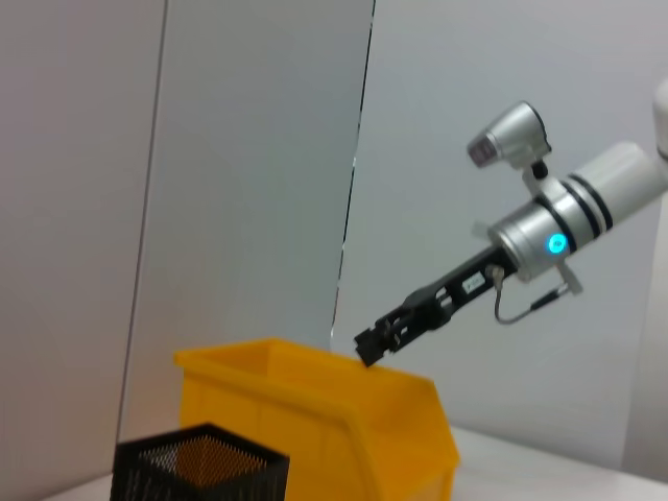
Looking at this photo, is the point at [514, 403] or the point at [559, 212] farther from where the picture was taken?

point at [514, 403]

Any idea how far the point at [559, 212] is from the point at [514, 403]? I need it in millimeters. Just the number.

375

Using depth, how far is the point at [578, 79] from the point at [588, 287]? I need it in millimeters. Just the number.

261

